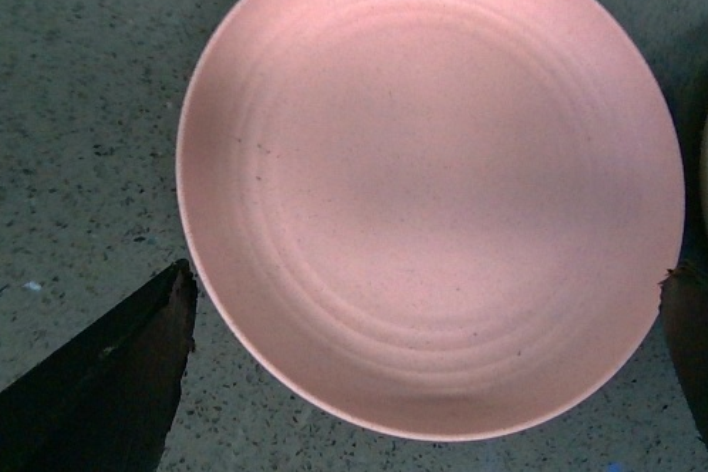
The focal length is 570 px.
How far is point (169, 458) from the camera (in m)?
0.214
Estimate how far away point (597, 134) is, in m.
0.276
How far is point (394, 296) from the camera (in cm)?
24.3
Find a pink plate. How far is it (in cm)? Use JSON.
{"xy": [431, 175], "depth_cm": 26.4}
